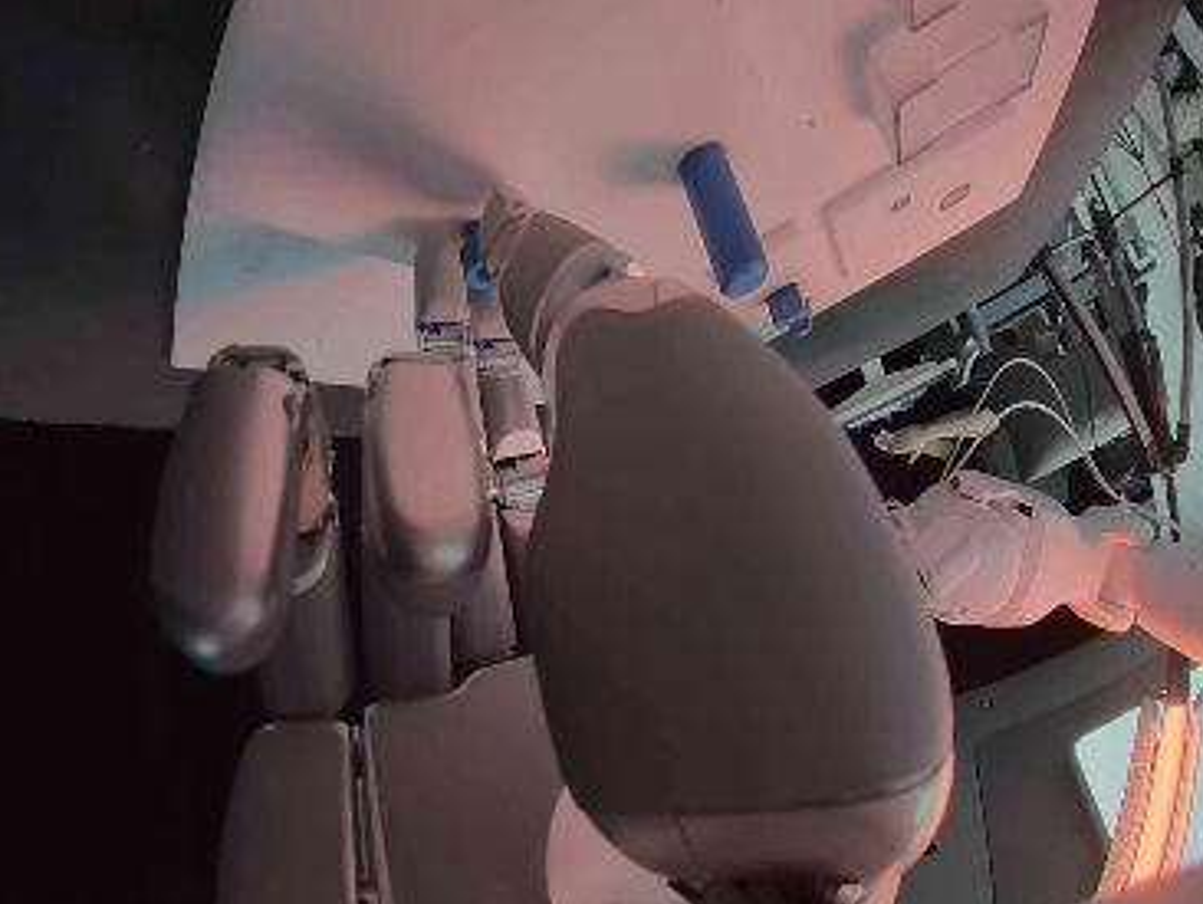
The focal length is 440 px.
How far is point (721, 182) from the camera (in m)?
0.127
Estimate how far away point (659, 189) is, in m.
0.155
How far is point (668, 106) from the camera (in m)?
0.123
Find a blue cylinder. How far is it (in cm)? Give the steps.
Pixel: (724, 225)
Endpoints: (699, 149), (749, 292)
Size in the image = √((749 − 699)² + (292 − 149)²) = 151 px
Actual size ≈ 4.1 cm
Distance from the camera = focal length × actual size / size in the image = 440 × 4.1 / 151 = 11.9 cm
